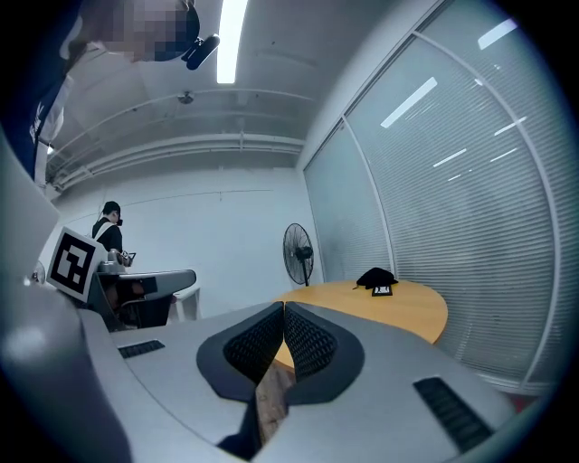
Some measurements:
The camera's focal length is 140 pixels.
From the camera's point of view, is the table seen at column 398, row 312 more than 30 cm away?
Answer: Yes
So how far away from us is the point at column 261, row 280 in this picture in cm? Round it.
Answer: ~180 cm
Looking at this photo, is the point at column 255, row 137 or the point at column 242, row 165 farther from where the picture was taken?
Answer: The point at column 242, row 165
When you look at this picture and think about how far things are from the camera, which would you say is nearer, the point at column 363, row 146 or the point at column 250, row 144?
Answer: The point at column 363, row 146
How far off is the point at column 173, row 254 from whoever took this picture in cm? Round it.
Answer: ~151 cm
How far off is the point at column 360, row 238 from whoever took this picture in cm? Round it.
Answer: ~120 cm
